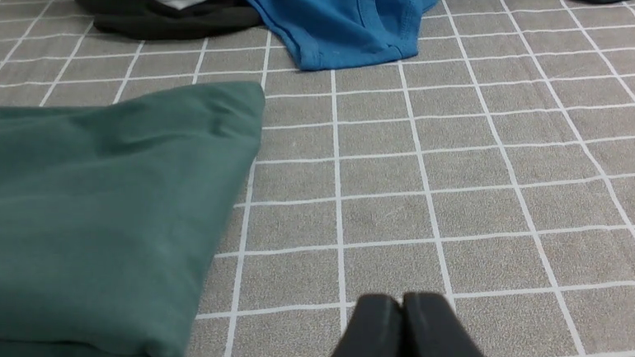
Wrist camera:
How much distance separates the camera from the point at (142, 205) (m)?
I'd estimate 0.352m.

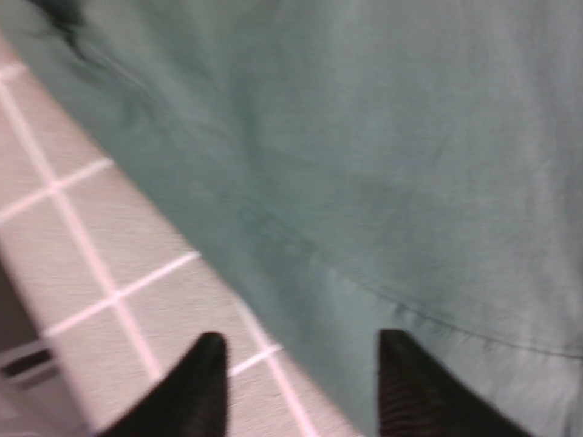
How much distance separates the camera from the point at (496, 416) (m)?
I'd estimate 0.082m.

